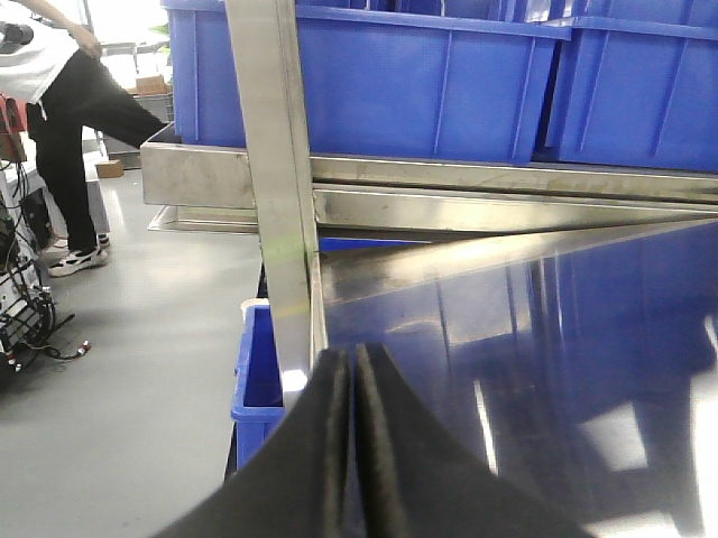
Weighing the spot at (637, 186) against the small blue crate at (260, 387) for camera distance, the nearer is the spot at (637, 186).
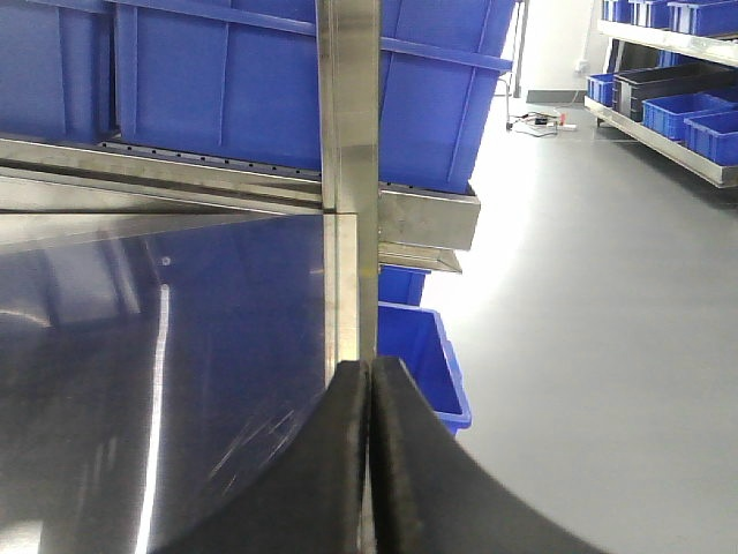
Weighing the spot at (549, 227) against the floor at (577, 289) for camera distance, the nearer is the floor at (577, 289).
